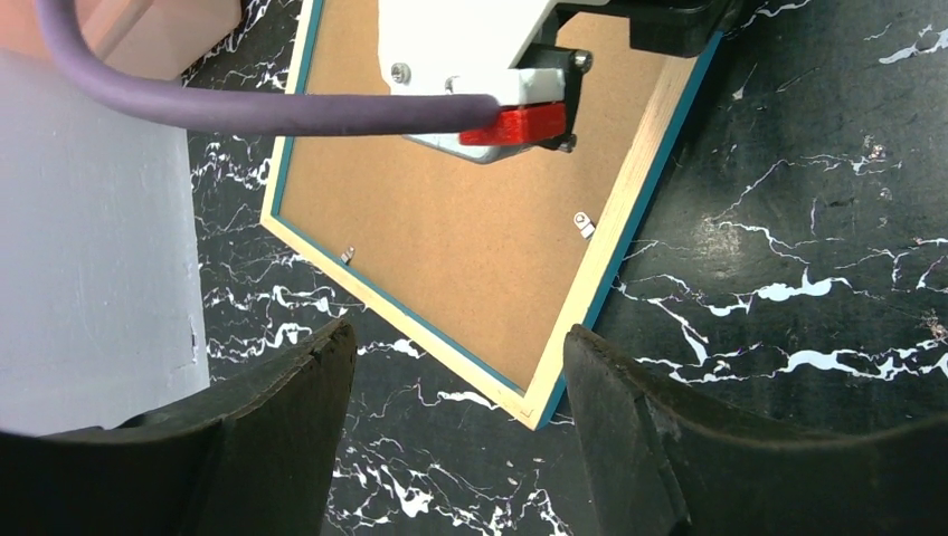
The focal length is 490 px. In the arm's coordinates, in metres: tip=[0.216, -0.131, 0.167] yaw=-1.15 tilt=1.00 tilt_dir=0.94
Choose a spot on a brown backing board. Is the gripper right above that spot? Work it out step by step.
Brown backing board: pixel (458, 229)
Where the gripper would land: (626, 292)
Offset right in the image ≈ -0.115 m
Offset up in the image ≈ 0.037 m
Image right, in the arm's axes = (cos(yaw), sin(yaw)) = (cos(-1.15), sin(-1.15)) = (0.408, -0.913)
Image up, in the arm's axes = (-sin(yaw), cos(yaw)) = (0.913, 0.408)
Move = offset right · image right + offset up · image up = -0.115 · (0.408, -0.913) + 0.037 · (0.913, 0.408) = (-0.013, 0.120) m
Goal = tip + move = (0.216, -0.131) + (-0.013, 0.120) = (0.203, -0.011) m
Distance to move = √((-0.013)² + 0.120²) = 0.121 m
Lined up (within 0.02 m)? 0.121 ≥ 0.02, so no
